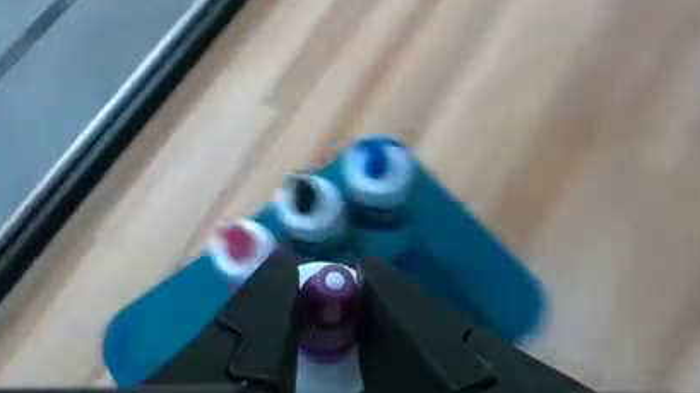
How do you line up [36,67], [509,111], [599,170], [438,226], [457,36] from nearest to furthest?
[438,226]
[599,170]
[509,111]
[457,36]
[36,67]

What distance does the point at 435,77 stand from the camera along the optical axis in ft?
1.347

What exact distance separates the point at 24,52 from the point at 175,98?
64.94 inches

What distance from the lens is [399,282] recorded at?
9.3cm

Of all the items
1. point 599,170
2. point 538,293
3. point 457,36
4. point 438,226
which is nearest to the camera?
point 538,293

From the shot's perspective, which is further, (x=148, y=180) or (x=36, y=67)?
(x=36, y=67)

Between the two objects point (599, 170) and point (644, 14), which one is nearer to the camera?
point (599, 170)

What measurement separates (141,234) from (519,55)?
29.8cm

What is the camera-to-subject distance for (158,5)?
68.93 inches

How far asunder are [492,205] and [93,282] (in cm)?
26.8

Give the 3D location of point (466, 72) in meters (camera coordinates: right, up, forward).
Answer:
(0.082, 0.090, 0.409)

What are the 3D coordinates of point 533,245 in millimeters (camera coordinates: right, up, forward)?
(108, -29, 345)

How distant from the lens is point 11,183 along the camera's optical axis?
147.9 centimetres

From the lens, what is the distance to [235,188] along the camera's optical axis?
1.260ft

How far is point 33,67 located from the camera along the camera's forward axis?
1.682 meters

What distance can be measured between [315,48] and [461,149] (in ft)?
0.469

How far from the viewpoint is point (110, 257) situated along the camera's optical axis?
368 mm

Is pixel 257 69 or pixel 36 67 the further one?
pixel 36 67

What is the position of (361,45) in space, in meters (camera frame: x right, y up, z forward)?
(0.008, 0.118, 0.432)

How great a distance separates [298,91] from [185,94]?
9.2cm

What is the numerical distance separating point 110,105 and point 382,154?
25.8cm

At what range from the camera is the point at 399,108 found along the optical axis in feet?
1.316

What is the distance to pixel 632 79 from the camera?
0.392 metres
